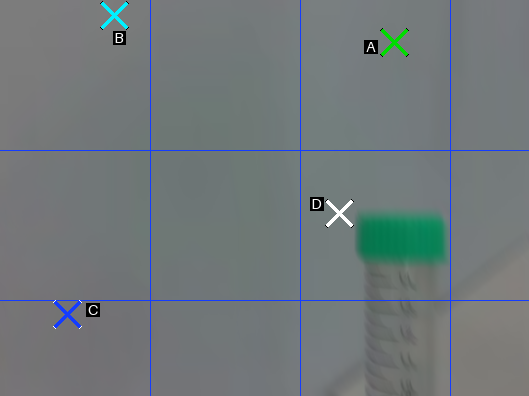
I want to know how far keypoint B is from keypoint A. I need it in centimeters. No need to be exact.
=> 23
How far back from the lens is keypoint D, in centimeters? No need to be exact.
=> 51
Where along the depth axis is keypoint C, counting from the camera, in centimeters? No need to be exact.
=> 36
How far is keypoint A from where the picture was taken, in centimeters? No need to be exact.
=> 50
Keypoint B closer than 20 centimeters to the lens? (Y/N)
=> N.
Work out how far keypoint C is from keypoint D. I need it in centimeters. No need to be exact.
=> 22
